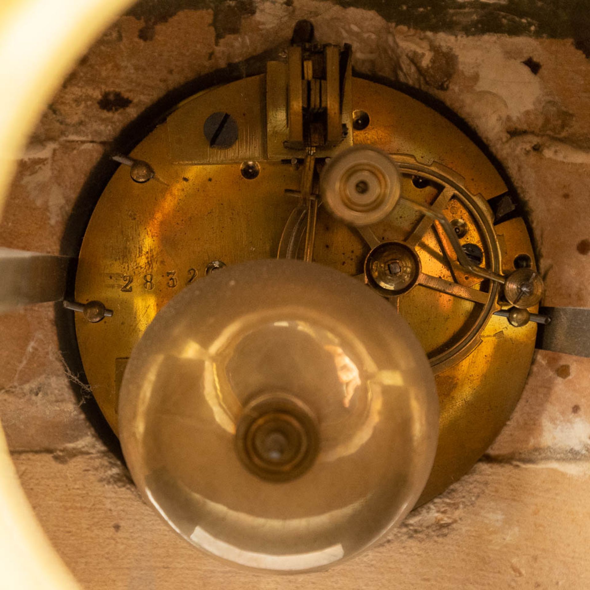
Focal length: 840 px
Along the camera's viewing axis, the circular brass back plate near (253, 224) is 153 mm out.
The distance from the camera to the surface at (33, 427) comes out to 161 mm.
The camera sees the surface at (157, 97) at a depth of 156 mm.
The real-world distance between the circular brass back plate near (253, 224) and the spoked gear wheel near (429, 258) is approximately 33 mm.
